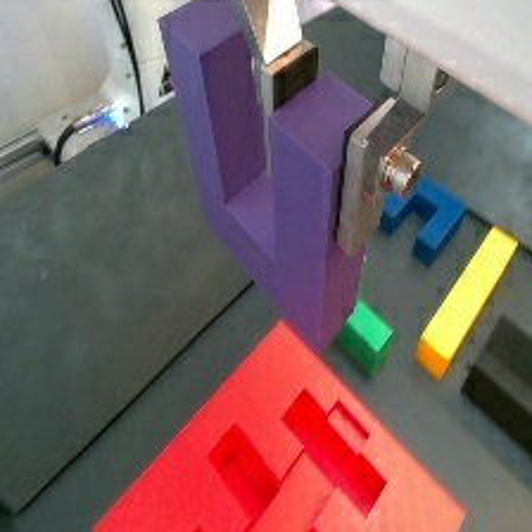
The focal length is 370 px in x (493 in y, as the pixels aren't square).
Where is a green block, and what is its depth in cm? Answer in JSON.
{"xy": [366, 338], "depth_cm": 42.8}
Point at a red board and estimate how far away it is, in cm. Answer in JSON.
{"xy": [283, 469], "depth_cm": 34.3}
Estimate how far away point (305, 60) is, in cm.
13.6
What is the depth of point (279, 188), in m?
0.15
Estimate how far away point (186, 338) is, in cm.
46.6
